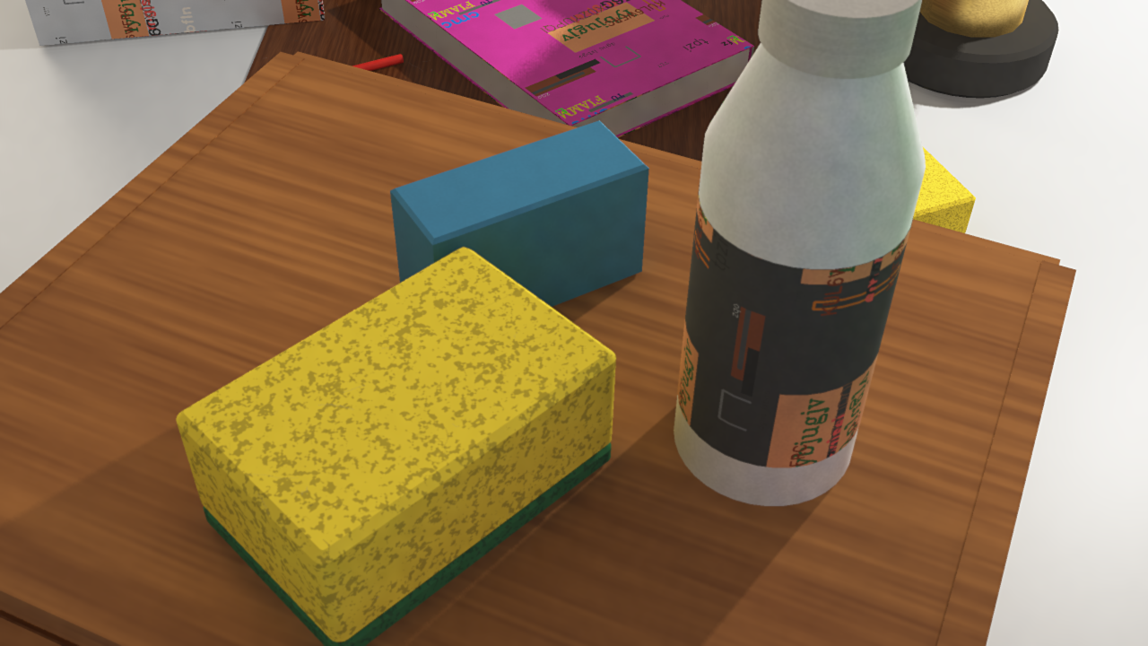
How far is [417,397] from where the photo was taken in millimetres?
286

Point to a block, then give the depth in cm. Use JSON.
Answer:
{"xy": [534, 213], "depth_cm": 33.7}

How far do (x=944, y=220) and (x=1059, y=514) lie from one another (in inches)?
7.88

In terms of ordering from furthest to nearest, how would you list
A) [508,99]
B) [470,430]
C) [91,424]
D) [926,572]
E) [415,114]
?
[508,99], [415,114], [91,424], [926,572], [470,430]

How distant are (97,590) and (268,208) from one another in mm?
143

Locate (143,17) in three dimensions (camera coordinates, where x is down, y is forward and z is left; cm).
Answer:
(-22.2, 91.3, 31.2)

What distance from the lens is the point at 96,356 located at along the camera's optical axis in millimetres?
349

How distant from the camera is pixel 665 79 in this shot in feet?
2.768

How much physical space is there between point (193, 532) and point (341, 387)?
5.6 centimetres

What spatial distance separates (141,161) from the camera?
0.816 metres

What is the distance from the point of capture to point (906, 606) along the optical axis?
294 mm

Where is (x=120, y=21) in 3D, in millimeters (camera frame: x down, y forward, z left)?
(-219, 911, 328)

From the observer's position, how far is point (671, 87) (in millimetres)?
849

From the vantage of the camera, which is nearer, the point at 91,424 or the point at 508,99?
the point at 91,424

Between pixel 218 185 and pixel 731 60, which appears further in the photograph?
pixel 731 60

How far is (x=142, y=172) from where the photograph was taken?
16.08 inches

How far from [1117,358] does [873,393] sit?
41.9 cm

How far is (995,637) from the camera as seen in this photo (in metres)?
0.570
